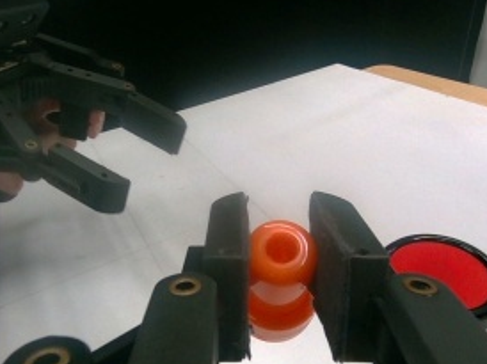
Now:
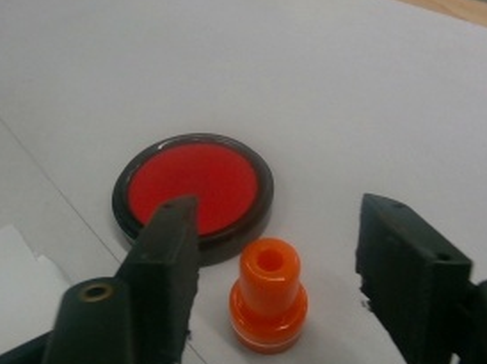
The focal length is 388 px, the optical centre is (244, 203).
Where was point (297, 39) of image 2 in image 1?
[484, 162]
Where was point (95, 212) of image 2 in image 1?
hidden
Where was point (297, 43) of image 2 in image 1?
[485, 165]
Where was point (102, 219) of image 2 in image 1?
hidden
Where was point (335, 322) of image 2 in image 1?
out of view
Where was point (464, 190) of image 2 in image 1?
out of view
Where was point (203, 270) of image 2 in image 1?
hidden
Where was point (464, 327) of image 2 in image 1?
on the gripper
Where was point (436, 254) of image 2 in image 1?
on the gripper
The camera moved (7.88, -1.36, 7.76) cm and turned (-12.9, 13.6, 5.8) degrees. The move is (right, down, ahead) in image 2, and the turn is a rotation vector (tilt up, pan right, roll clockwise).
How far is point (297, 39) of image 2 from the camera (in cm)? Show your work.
Match in image 1: (484, 162)
Lens distortion: small
With the camera's turn undone = (484, 162) rotated by (12.9, -13.6, -5.8) degrees = (371, 60)
Parallax in x = 371 - 297 = 74 px
Pixels from centre = 371 - 244 = 127 px
Depth = (focal length · move right - pixels from centre · move ahead) / parallax = (388 · 7.88 - 127 · 7.76) / 74 = (3057.44 - 985.52) / 74 = 2071.92 / 74 = 28.0 cm
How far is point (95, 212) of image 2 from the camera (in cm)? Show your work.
Match in image 1: hidden, so can't triangulate
Estimated depth ≈ 17.5 cm
